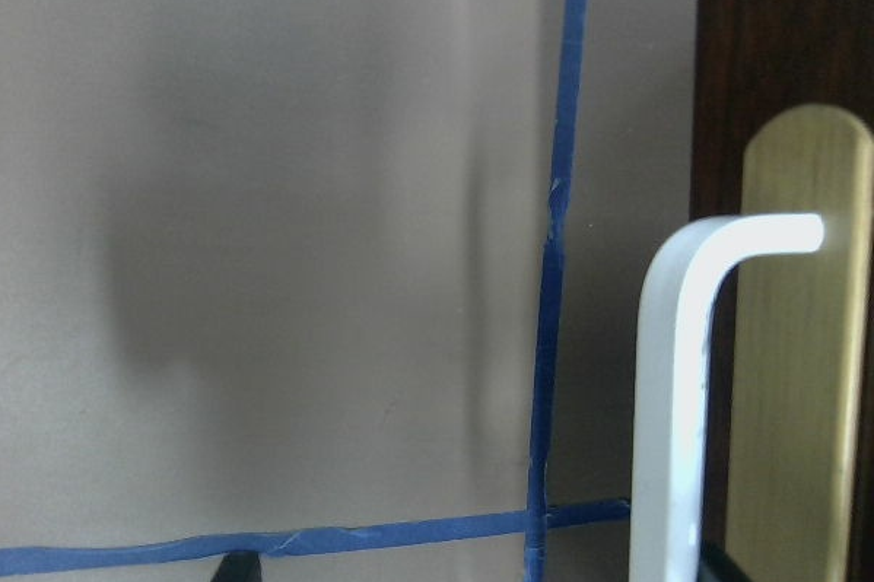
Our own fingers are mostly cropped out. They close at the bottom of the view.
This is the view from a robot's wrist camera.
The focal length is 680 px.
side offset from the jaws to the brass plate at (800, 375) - 8 centimetres right
